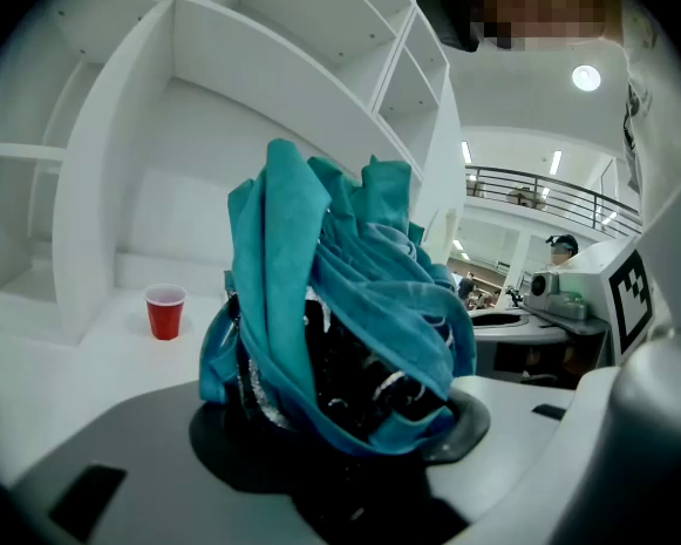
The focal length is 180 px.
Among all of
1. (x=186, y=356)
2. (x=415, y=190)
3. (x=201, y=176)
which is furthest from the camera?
(x=415, y=190)

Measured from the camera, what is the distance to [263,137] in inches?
15.00

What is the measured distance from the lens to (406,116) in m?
0.531

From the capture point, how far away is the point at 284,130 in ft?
1.336

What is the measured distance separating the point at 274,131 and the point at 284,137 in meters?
0.031

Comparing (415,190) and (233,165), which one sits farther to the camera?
(415,190)

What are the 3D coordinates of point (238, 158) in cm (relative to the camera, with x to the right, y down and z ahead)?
(-25.6, -28.8, 36.5)

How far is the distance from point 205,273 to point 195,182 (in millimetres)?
229

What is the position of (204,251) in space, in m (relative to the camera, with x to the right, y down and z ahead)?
(-0.346, -0.055, 0.385)

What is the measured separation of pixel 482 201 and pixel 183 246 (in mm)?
4272

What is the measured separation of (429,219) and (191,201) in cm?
128.6

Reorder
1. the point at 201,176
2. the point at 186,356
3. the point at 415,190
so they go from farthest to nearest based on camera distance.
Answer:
the point at 415,190 → the point at 201,176 → the point at 186,356

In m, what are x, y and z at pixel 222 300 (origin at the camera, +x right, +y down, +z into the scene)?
(-0.310, 0.073, 0.409)

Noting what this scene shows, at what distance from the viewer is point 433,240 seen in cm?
120.7

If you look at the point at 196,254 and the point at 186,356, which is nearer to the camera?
the point at 186,356

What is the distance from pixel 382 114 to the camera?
577 millimetres

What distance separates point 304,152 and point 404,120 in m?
0.425

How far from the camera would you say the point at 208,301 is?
38.0cm

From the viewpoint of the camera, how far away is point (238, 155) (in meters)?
0.361

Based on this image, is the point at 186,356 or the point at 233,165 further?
the point at 233,165

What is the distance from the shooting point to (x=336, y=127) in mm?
361

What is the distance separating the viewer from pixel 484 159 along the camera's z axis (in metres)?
2.774

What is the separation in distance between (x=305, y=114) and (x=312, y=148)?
0.149 metres
